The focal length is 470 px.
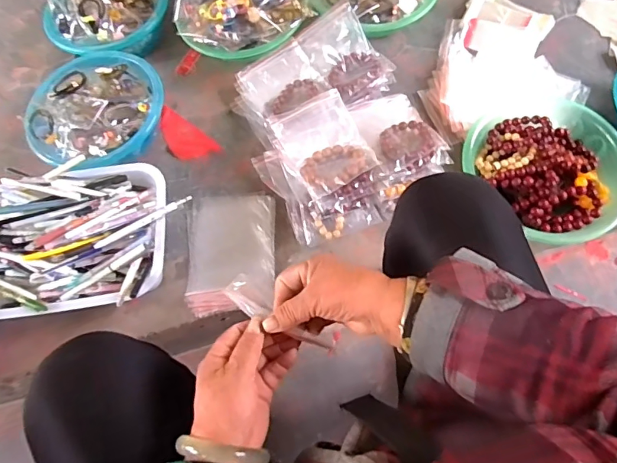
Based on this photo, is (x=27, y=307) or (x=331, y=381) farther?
(x=331, y=381)

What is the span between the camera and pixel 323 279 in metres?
0.42

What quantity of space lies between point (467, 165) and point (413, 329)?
0.38m

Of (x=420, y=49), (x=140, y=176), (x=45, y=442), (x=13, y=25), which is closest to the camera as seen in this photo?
(x=45, y=442)

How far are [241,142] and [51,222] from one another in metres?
0.31

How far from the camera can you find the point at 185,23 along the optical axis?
2.734 feet

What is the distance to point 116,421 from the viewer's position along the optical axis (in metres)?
0.46

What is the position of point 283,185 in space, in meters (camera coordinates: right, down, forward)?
(-0.035, -0.075, 0.737)

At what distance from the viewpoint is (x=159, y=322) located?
722 millimetres

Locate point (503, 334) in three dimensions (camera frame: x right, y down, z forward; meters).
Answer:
(0.144, 0.074, 0.341)

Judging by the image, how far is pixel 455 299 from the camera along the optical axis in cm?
36.1

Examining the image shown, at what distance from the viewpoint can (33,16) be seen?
38.47 inches

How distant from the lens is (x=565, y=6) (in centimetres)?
83.9

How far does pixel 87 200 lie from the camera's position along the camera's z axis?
0.70 metres

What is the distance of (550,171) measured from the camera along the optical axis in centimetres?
65.0

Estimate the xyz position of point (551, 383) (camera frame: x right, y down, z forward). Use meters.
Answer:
(0.169, 0.104, 0.323)

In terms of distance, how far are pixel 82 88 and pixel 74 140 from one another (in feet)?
0.33

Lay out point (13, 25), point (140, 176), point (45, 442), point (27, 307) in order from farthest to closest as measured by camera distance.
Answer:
point (13, 25), point (140, 176), point (27, 307), point (45, 442)

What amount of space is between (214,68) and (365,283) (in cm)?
62.1

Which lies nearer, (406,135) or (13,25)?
(406,135)

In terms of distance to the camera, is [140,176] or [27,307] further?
[140,176]

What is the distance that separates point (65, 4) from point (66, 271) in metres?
0.51

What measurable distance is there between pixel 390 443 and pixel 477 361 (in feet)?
0.28
